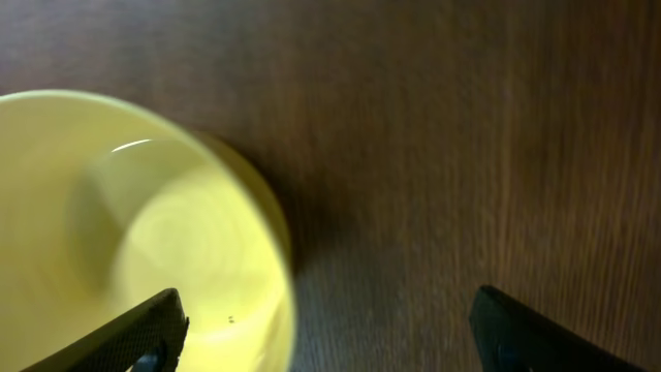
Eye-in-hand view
> How far sideways, vertically and forward or back is the yellow bowl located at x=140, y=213 from the tool tip?
left 79 mm, up 1 mm, forward 50 mm
